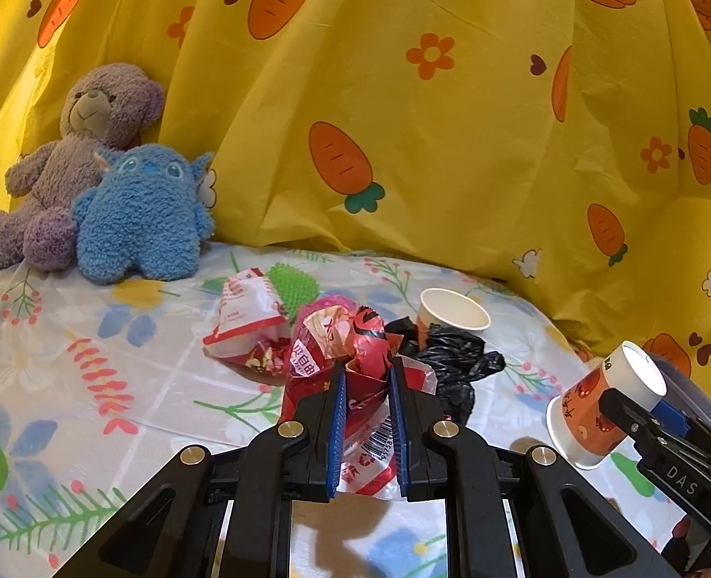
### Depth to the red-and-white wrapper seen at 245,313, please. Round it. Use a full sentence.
From the lens, the red-and-white wrapper seen at 245,313 is about 25 cm away.

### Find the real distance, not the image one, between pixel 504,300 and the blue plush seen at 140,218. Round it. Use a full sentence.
The distance of pixel 504,300 from the blue plush seen at 140,218 is about 54 cm.

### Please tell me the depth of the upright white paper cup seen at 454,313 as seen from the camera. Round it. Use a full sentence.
The upright white paper cup seen at 454,313 lies at roughly 29 cm from the camera.

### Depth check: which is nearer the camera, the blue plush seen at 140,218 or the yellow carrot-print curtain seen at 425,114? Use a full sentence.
Depth-wise, of the blue plush seen at 140,218 and the yellow carrot-print curtain seen at 425,114, the nearer is the blue plush.

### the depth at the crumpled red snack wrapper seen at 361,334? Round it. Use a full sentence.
The scene depth at the crumpled red snack wrapper seen at 361,334 is 11 cm.

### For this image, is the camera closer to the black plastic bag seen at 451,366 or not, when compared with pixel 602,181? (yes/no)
yes

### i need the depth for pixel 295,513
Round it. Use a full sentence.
Pixel 295,513 is at a depth of 16 cm.

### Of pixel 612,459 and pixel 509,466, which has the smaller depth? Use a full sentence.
Of pixel 612,459 and pixel 509,466, nearest the camera position is pixel 509,466.

